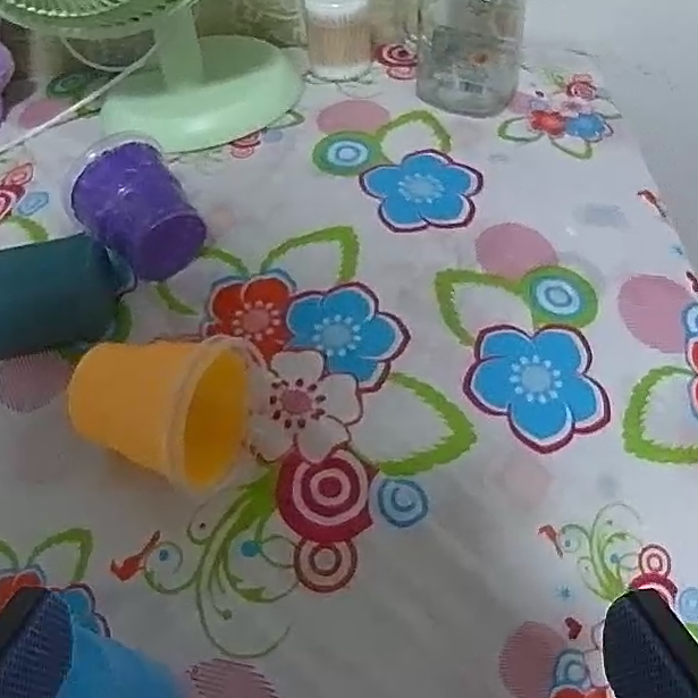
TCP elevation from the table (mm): 178
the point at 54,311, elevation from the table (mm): 36
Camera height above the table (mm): 305
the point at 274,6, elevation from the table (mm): 43
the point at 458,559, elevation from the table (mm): 0
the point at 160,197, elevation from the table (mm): 53
